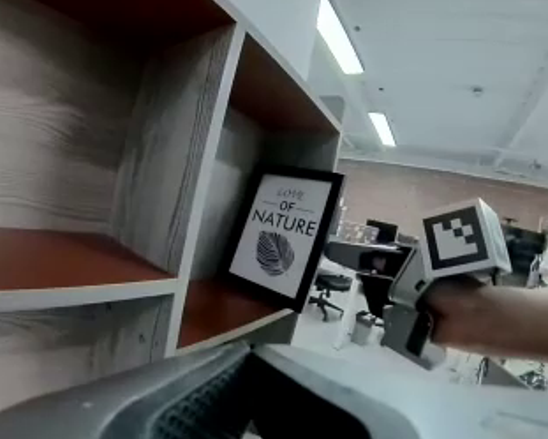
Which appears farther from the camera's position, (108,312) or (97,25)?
(108,312)

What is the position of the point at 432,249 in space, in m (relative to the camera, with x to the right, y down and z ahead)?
(0.150, 0.028, 0.235)

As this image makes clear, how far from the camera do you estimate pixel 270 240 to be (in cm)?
40.0

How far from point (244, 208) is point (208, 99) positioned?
0.26m

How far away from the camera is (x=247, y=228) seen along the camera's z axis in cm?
42.3

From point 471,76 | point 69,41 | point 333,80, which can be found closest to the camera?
point 69,41

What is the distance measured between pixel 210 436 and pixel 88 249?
0.18 metres

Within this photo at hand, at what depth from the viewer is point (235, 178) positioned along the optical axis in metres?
0.42

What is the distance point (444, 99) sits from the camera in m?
2.99

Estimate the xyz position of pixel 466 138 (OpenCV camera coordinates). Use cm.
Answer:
(316.3, -129.2, 382.6)

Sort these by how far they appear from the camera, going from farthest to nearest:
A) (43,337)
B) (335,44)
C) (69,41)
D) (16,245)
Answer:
1. (335,44)
2. (43,337)
3. (69,41)
4. (16,245)

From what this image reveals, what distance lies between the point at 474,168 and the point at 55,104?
19.598ft

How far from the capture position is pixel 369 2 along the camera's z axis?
1.82 meters

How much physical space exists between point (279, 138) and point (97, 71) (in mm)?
308

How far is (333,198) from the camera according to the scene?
37.5 cm

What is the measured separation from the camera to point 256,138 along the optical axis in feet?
1.44

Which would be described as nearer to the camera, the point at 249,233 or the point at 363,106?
the point at 249,233

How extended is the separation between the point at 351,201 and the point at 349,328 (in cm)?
326.2

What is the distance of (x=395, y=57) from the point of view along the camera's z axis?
8.125 ft

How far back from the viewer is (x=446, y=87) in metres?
2.73

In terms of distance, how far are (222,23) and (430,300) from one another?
311mm

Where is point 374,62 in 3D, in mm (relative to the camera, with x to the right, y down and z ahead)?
(1160, -1743, 2671)
